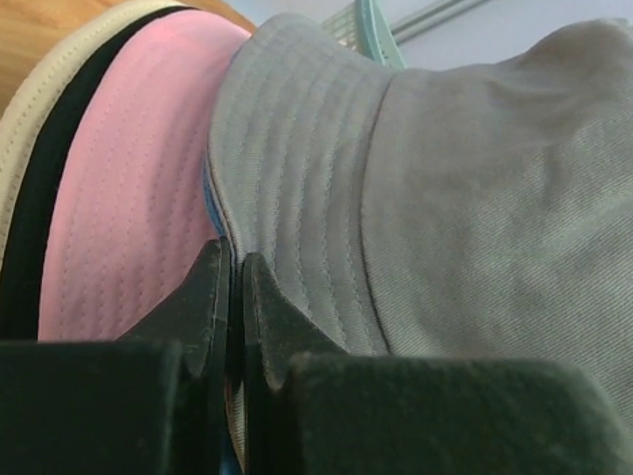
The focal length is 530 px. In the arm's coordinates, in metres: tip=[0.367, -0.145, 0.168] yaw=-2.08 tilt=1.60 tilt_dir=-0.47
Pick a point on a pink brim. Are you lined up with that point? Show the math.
Pink brim: pixel (130, 225)
Where the gripper would land if lowered vertically: (237, 258)
Offset right in the picture ≈ -0.025 m
Offset up in the picture ≈ 0.003 m
Picture right, in the arm's axes = (cos(yaw), sin(yaw)) = (cos(-2.08), sin(-2.08)) = (-0.487, -0.873)
Picture up, in the arm's axes = (-sin(yaw), cos(yaw)) = (0.873, -0.487)
Move = offset right * picture right + offset up * picture up = -0.025 * (-0.487, -0.873) + 0.003 * (0.873, -0.487) = (0.015, 0.020) m
New position = tip + move = (0.367, -0.145) + (0.015, 0.020) = (0.382, -0.125) m
Length of the move = sqrt(0.015^2 + 0.020^2) = 0.025 m
Lined up (within 0.02 m)? 0.025 >= 0.02, so no
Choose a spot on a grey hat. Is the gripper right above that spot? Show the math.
Grey hat: pixel (470, 211)
Where the gripper would land if lowered vertically: (237, 258)
Offset right in the picture ≈ 0.017 m
Offset up in the picture ≈ -0.001 m
Picture right, in the arm's axes = (cos(yaw), sin(yaw)) = (cos(-2.08), sin(-2.08)) = (-0.487, -0.873)
Picture up, in the arm's axes = (-sin(yaw), cos(yaw)) = (0.873, -0.487)
Move = offset right * picture right + offset up * picture up = 0.017 * (-0.487, -0.873) + (-0.001) * (0.873, -0.487) = (-0.009, -0.014) m
New position = tip + move = (0.367, -0.145) + (-0.009, -0.014) = (0.358, -0.159) m
Length of the move = sqrt((-0.009)^2 + (-0.014)^2) = 0.017 m
Lined up (within 0.02 m)? 0.017 < 0.02, so yes
